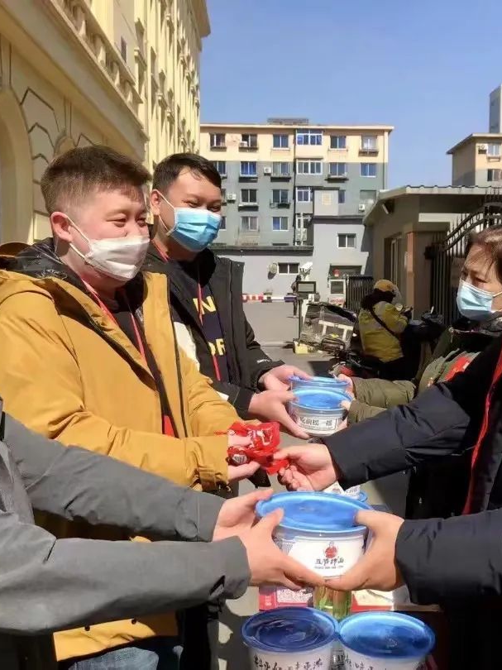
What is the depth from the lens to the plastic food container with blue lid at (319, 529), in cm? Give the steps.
Edges: (256, 507), (368, 507)
Actual span parallel to the image plane ≈ 30.0 cm
Span in the image = 368 - 256 = 112 px
Focal length ≈ 610 px
Distance = focal length × actual span / span in the image = 610 × 30.0 / 112 = 163.4 cm
